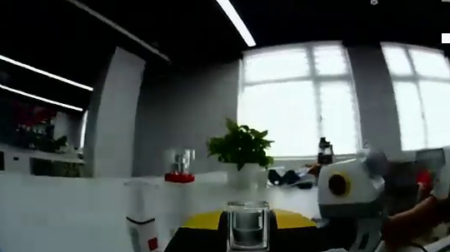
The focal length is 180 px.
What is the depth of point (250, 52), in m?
2.74
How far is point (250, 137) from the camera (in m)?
0.96
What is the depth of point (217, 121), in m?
2.71
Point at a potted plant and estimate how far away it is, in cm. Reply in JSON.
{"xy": [241, 148], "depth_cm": 93.3}
